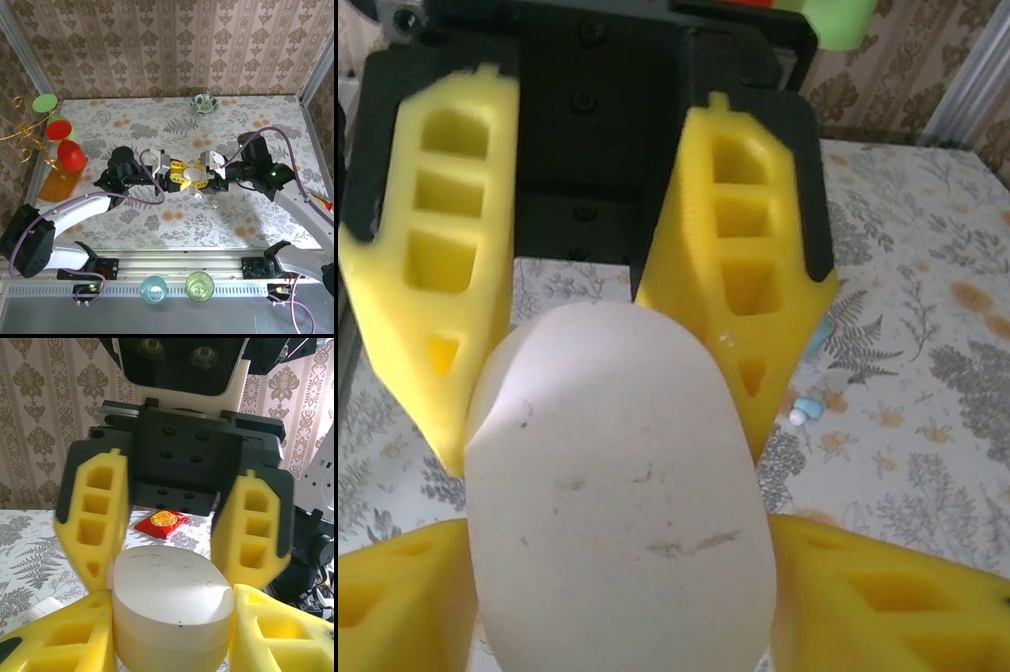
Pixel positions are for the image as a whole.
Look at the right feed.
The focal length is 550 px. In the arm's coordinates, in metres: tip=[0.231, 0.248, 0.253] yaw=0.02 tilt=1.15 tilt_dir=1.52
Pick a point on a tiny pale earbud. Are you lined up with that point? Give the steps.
Tiny pale earbud: at (802, 412)
Where the gripper would land, going straight down: (618, 543)
Offset right in the image ≈ 0.175 m
Offset up in the image ≈ 0.185 m
Image right, in the arm's axes = (cos(yaw), sin(yaw)) = (cos(0.02), sin(0.02)) = (1.000, 0.020)
Image up, in the arm's axes = (-sin(yaw), cos(yaw)) = (-0.020, 1.000)
Move = offset right × image right + offset up × image up = 0.175 × (1.000, 0.020) + 0.185 × (-0.020, 1.000) = (0.171, 0.189) m
Target = tip + move = (0.231, 0.248) + (0.171, 0.189) = (0.402, 0.437) m
Distance to move = √(0.171² + 0.189²) = 0.255 m
Lined up (within 0.02 m)? 0.255 ≥ 0.02, so no
